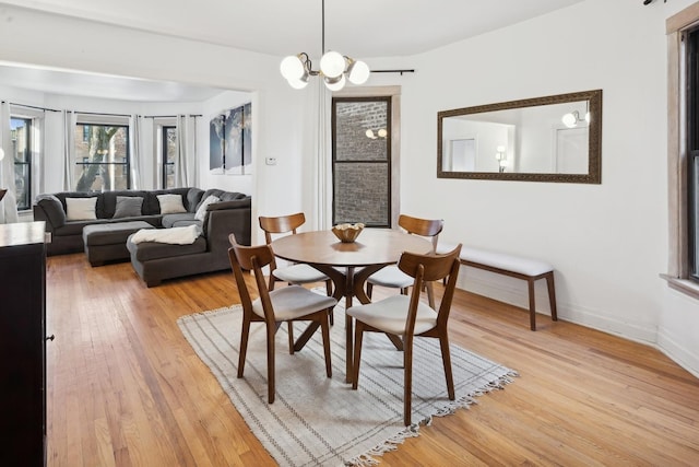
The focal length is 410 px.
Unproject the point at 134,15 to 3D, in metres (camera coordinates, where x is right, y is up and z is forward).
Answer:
(-1.90, 1.92, 3.60)

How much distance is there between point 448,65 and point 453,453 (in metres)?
3.78

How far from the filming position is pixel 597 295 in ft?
10.7

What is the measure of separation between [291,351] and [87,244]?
4.09m

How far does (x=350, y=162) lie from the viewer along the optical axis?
512cm

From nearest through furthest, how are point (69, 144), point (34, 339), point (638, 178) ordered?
point (34, 339)
point (638, 178)
point (69, 144)

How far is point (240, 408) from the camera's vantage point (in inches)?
85.2

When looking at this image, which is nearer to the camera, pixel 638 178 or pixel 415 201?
pixel 638 178

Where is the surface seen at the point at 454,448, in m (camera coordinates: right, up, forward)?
(0.48, -0.98, 1.85)

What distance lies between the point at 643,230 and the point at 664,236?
0.14 metres

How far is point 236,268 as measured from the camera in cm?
234

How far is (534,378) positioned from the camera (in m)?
2.48

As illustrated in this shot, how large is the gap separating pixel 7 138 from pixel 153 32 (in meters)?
4.17

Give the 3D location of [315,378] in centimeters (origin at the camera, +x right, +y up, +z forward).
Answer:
(-21, -89, 248)

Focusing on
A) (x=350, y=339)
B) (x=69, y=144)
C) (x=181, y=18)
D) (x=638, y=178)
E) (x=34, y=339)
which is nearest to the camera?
(x=34, y=339)

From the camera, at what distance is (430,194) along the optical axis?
4.64 metres

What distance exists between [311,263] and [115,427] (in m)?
1.27

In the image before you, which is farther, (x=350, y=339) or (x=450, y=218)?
(x=450, y=218)

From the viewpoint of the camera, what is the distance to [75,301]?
4008 mm

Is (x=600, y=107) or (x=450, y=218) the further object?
(x=450, y=218)

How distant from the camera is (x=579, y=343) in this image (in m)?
3.00

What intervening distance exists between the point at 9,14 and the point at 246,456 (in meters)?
4.00

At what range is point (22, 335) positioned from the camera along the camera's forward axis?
1209 mm
